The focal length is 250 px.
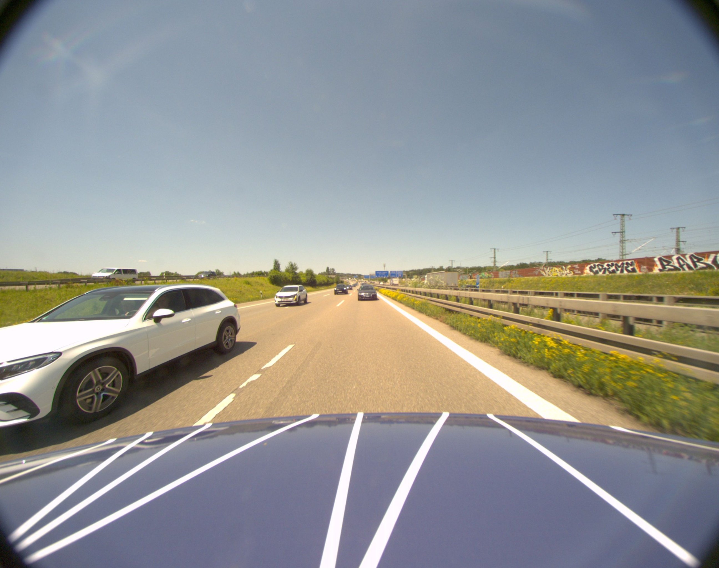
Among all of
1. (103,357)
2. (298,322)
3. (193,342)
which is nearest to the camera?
(103,357)

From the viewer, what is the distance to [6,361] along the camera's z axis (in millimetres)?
2745

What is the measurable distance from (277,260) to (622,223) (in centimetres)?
7638

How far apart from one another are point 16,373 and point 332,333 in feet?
21.8

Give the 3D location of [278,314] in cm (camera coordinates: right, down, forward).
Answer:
(-478, 163, 1465)

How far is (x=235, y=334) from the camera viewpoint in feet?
20.8

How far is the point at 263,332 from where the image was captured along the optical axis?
916cm

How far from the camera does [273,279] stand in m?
65.1

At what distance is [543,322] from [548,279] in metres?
50.7

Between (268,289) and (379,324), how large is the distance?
45.3 meters

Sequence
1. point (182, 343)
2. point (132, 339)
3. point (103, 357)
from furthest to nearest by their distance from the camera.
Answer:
point (182, 343), point (132, 339), point (103, 357)

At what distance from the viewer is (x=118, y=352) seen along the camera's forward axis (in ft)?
10.9

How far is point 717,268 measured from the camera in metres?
26.8

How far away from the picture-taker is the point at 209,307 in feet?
18.1

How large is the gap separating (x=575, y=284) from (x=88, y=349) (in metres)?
52.1

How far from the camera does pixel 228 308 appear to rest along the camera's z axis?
20.6 ft

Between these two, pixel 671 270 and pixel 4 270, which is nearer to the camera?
pixel 4 270

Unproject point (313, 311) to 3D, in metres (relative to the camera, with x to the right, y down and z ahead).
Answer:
(-3.00, 1.55, 15.81)

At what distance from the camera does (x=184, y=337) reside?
4525 mm

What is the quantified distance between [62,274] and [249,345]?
138 ft

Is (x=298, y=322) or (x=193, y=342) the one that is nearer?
(x=193, y=342)

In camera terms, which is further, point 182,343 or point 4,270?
point 4,270

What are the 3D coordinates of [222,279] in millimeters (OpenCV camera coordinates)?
(-24241, -1254, 44383)
